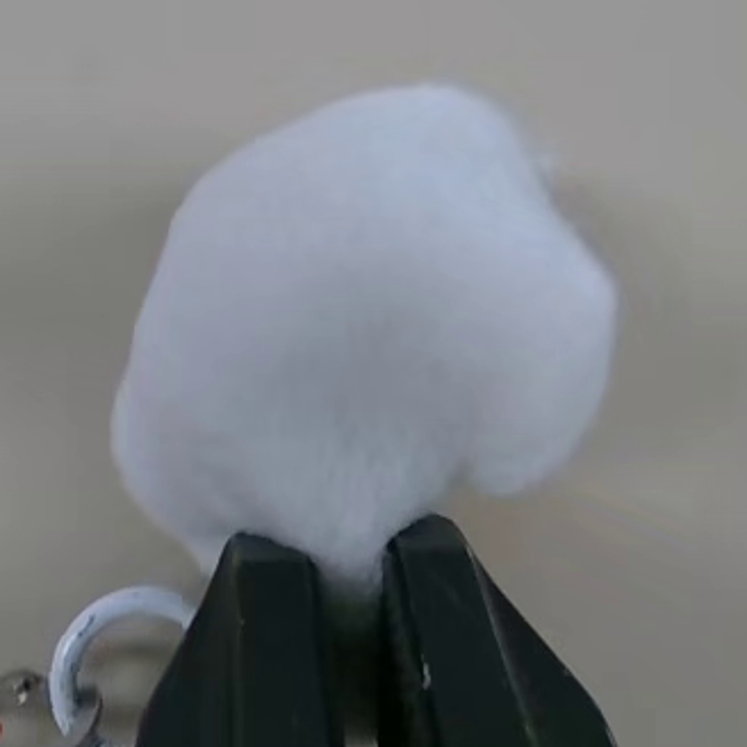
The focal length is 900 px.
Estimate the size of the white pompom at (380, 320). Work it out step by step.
True span ≈ 5.1 cm
Endpoints: (128, 488), (551, 208)
Span in pixels = √((551 - 128)² + (488 - 208)²) = 507 px
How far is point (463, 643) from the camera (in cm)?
6.9
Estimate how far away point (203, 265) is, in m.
0.085
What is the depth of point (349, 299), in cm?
8.0
